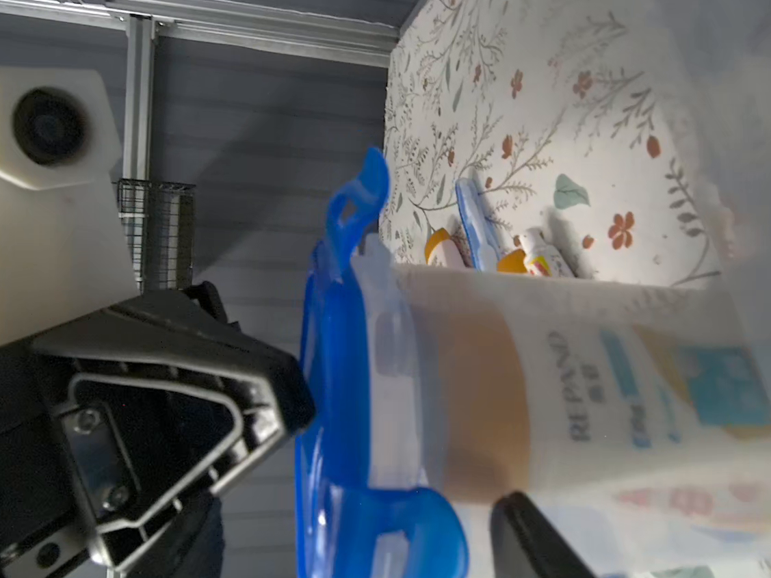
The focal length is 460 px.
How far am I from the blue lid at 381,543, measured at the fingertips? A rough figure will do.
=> around 1 centimeter
